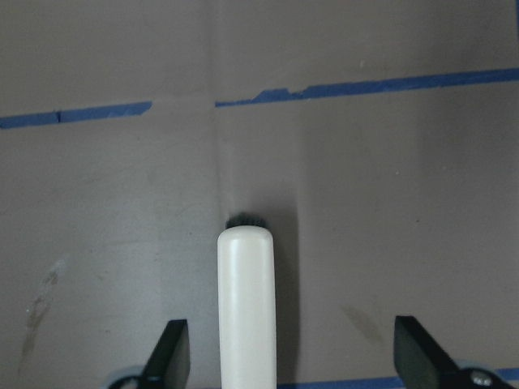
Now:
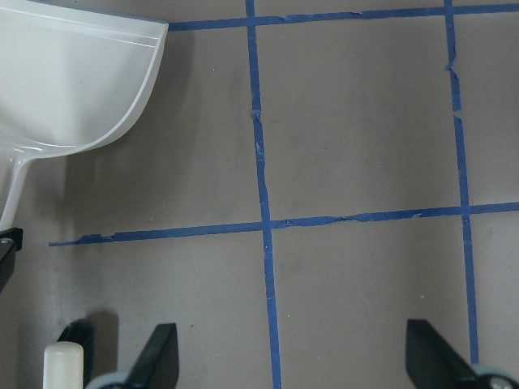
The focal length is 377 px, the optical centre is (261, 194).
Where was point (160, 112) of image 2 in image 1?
out of view
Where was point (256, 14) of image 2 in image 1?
out of view
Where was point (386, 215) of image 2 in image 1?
out of view
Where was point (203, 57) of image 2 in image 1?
out of view
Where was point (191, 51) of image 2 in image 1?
out of view
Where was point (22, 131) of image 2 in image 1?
out of view
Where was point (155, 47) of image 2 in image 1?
out of view
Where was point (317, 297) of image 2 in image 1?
out of view
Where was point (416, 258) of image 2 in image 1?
out of view
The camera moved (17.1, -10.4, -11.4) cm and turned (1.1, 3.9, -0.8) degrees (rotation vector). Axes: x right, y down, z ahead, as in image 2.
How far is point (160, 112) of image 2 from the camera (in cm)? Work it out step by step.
Same point in image 1: out of view, so can't triangulate
Estimated depth ≈ 43.9 cm
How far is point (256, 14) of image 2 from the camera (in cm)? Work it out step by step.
Same point in image 1: out of view, so can't triangulate
Estimated depth ≈ 44.2 cm
